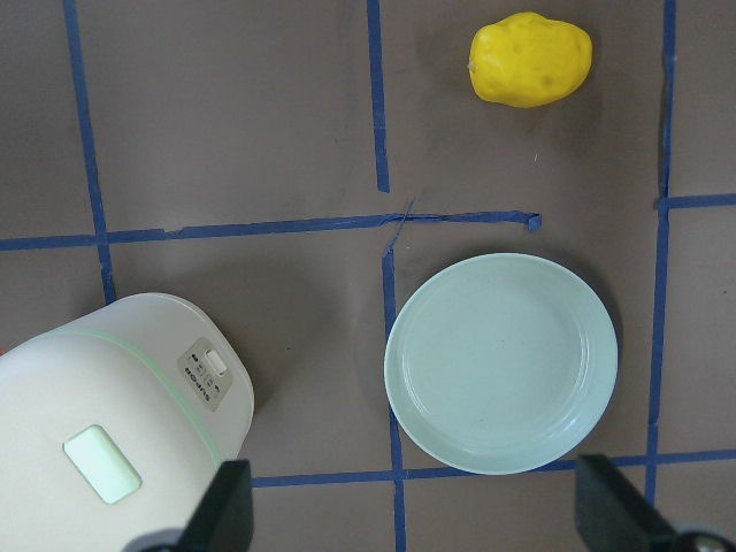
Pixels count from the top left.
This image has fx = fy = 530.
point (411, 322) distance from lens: 45.5 centimetres
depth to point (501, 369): 47.5 centimetres
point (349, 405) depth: 48.9 centimetres
